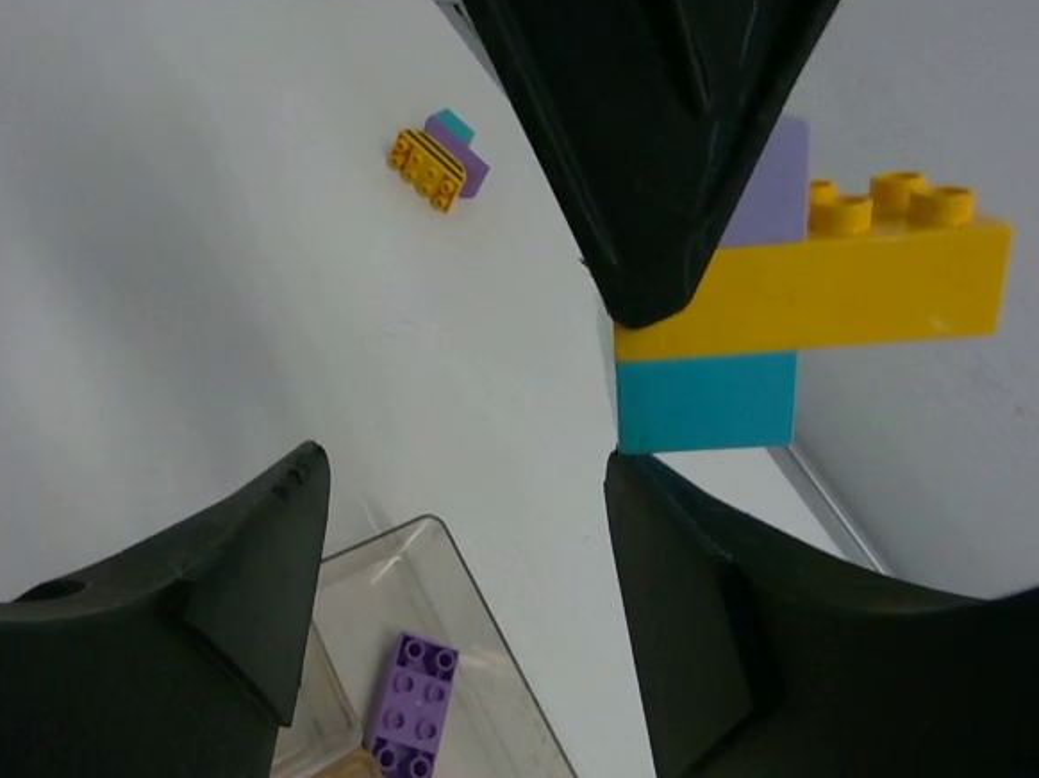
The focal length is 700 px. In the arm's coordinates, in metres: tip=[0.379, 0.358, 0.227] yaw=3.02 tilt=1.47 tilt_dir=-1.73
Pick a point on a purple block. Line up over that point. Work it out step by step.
Purple block: pixel (772, 215)
Where the gripper would land: (286, 680)
Error right in the image ≈ 0.026 m
Error up in the image ≈ 0.016 m
Image right, in the arm's axes = (cos(yaw), sin(yaw)) = (cos(3.02), sin(3.02)) = (-0.993, 0.121)
Image up, in the arm's axes = (-sin(yaw), cos(yaw)) = (-0.121, -0.993)
Move = error right × image right + error up × image up = 0.026 × (-0.993, 0.121) + 0.016 × (-0.121, -0.993) = (-0.028, -0.013) m
New position = tip + move = (0.379, 0.358) + (-0.028, -0.013) = (0.351, 0.345) m
Distance to move = √((-0.028)² + (-0.013)²) = 0.031 m
Already lined up (within 0.02 m)? 0.031 ≥ 0.02, so no
